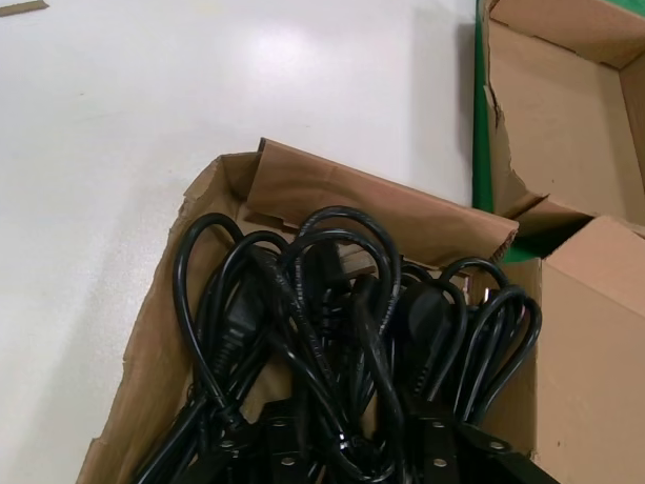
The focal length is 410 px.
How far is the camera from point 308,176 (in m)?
0.25

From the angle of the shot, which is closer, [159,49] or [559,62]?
[159,49]

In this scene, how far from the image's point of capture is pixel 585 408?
0.26 meters

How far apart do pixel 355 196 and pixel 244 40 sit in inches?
6.97

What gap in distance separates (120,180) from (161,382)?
136mm

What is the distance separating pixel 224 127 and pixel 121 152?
72 mm

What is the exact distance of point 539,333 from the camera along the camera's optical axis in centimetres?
26.6

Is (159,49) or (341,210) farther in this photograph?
(159,49)

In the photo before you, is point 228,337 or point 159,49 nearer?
point 228,337

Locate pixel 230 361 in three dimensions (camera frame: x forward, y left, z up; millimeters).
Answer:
(223, 50, -65)

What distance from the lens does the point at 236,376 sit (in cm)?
22.1

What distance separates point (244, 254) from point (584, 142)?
0.35 metres

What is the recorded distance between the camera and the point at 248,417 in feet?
0.76

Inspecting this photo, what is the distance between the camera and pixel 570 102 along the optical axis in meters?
0.41

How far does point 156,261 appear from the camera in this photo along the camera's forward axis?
0.26 meters

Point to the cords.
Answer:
(334,340)

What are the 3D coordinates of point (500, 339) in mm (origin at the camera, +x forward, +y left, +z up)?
(246, -107, -59)

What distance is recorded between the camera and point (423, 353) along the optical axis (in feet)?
0.75
